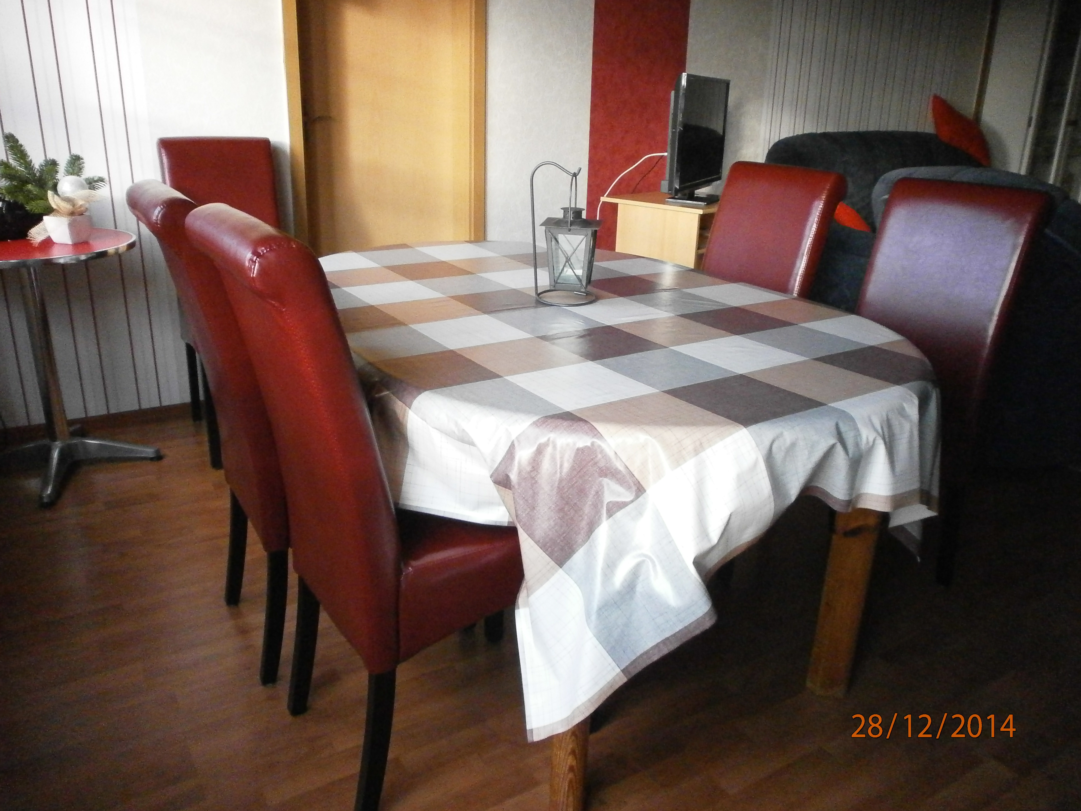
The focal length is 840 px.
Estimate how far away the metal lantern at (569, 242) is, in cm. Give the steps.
Opposite edges: (562, 165), (568, 307)
Real size ≈ 31.5 cm
Size in the image = √((568 - 562)² + (307 - 165)²) = 142 px
Distance = focal length × real size / size in the image = 840 × 31.5 / 142 = 186.3 cm
